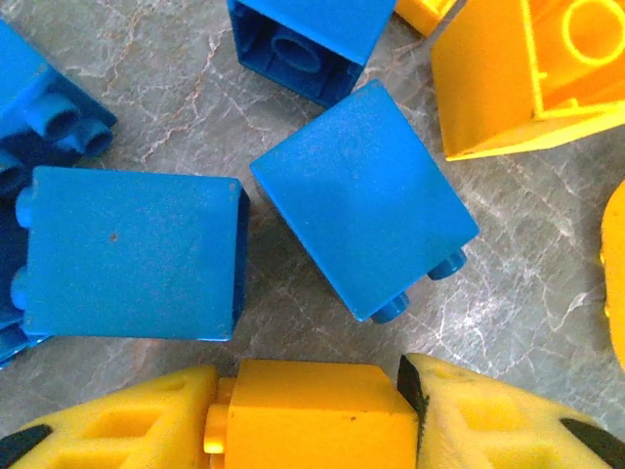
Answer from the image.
[request] Of point [444, 337] and point [277, 430], which one is farther from the camera?
[reply] point [444, 337]
[request] Of point [140, 110] and the small yellow-orange plastic brick at pixel [314, 418], which one is farther from the camera?
[reply] point [140, 110]
[request] Of point [282, 95] and point [148, 312], which one is farther from the camera?
[reply] point [282, 95]
[request] Estimate the distance between the camera and point [19, 150].
[reply] roughly 7.9cm
